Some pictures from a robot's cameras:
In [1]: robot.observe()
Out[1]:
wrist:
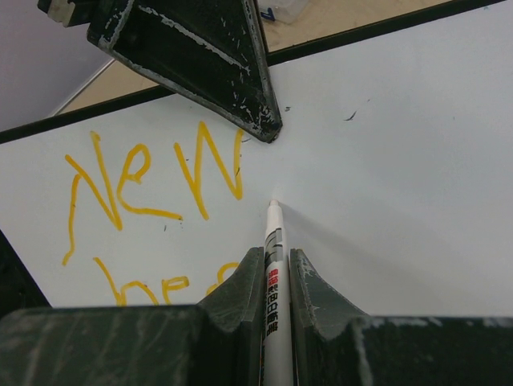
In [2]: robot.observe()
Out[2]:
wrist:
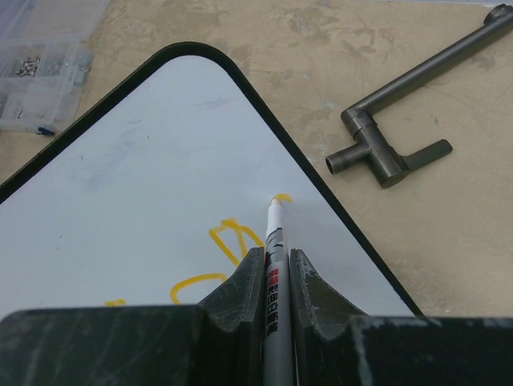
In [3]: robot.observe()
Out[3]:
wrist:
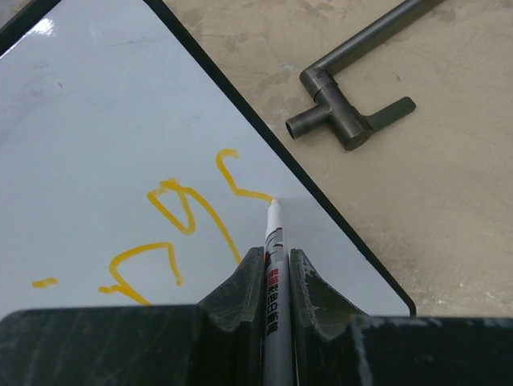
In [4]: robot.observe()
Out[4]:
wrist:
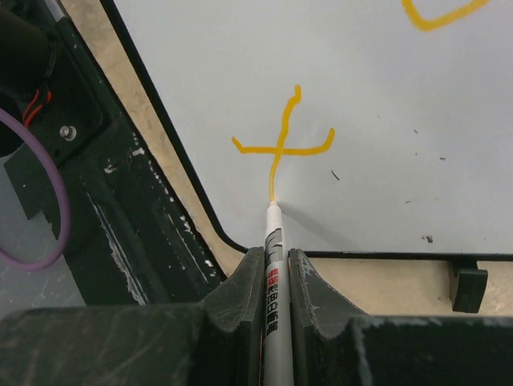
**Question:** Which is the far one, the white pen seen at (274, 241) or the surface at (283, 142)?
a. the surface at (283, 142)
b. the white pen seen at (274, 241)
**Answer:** a.

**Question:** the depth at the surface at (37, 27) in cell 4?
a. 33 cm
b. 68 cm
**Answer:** a.

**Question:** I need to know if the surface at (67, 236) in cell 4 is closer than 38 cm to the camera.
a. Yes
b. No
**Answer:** a.

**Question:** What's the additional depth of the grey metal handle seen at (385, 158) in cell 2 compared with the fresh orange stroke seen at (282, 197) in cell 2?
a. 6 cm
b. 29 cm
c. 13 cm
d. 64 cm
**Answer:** c.

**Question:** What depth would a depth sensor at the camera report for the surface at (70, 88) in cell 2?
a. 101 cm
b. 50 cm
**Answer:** b.

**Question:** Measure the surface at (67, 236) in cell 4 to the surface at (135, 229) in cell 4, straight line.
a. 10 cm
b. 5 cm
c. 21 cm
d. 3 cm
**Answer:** b.

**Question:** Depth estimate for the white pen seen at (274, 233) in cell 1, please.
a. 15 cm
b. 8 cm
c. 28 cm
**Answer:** a.

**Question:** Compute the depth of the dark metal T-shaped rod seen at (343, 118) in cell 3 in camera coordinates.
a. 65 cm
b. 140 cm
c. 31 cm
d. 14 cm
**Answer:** c.

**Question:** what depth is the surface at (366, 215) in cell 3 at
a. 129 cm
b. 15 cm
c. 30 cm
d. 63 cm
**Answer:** c.

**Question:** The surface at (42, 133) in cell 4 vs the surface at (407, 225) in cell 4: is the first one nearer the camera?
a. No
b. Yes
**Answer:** a.

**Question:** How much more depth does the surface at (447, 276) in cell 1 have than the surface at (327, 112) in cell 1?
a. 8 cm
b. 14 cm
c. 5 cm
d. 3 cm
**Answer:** d.

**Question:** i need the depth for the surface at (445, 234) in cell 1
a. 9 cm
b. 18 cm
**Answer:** b.

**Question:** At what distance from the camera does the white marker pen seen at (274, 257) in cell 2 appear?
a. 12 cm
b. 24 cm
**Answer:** a.

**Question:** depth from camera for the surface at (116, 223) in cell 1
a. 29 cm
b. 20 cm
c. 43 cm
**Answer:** b.

